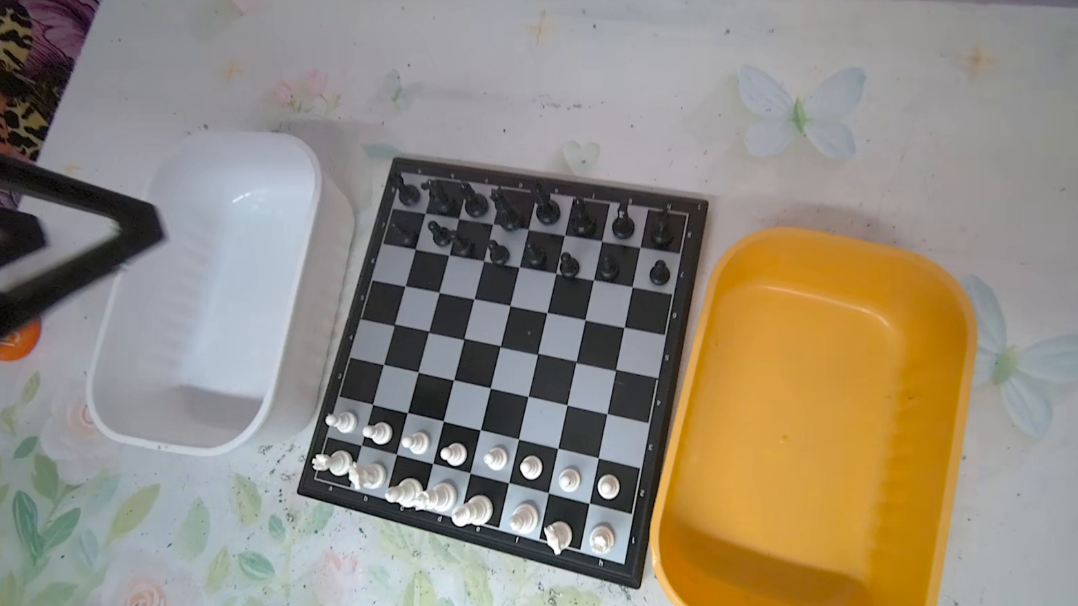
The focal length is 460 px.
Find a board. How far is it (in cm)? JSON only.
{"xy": [517, 357], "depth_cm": 37.2}
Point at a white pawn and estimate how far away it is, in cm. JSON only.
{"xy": [343, 420], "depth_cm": 37.8}
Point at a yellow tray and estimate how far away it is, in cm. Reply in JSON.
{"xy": [803, 515], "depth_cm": 33.6}
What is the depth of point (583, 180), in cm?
41.1
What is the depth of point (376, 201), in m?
0.434
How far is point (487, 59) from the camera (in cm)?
44.7
